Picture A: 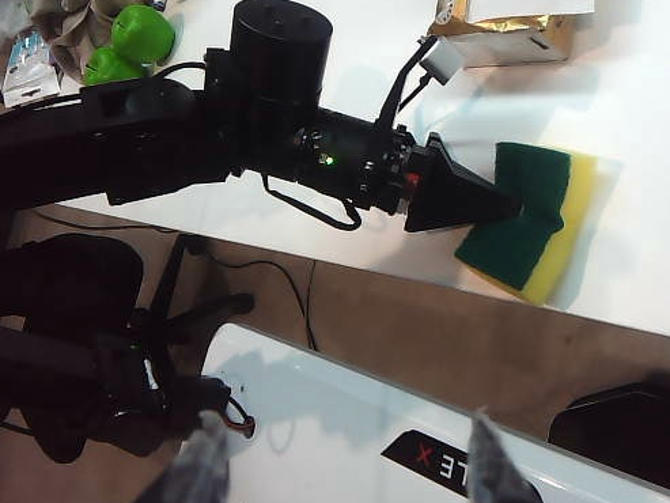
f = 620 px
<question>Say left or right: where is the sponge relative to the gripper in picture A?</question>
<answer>right</answer>
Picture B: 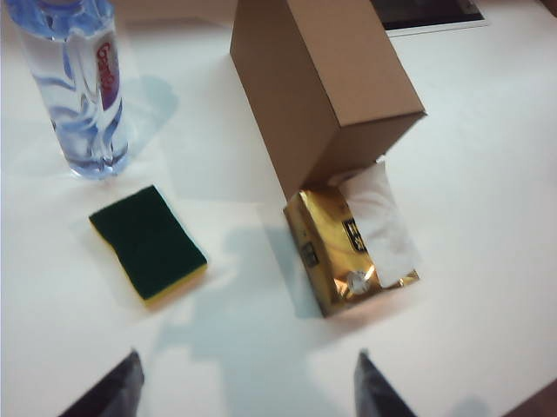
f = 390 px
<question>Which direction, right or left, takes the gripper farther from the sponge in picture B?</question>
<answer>right</answer>
